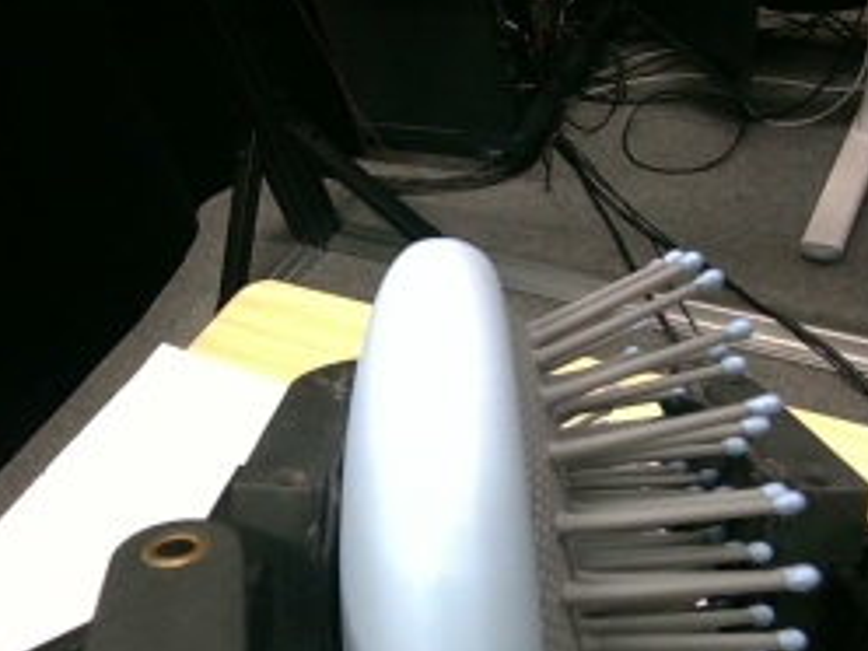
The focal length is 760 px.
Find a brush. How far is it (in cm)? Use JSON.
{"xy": [561, 586], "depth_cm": 8.1}
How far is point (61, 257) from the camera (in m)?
1.27
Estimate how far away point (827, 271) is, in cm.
130.8
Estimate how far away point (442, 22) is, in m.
1.39
